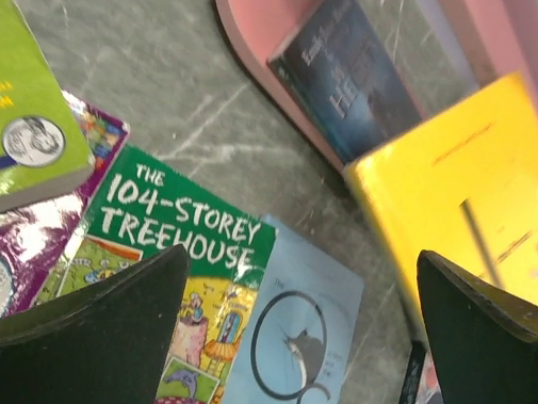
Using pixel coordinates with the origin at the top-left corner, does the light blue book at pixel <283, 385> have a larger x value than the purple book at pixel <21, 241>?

yes

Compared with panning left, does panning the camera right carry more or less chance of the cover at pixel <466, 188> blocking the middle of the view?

more

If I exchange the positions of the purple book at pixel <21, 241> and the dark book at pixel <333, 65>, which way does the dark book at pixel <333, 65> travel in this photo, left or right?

left

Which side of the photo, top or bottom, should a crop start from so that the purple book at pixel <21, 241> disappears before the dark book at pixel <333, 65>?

bottom

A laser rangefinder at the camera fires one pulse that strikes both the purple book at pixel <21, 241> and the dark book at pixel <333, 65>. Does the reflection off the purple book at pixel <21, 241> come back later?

no

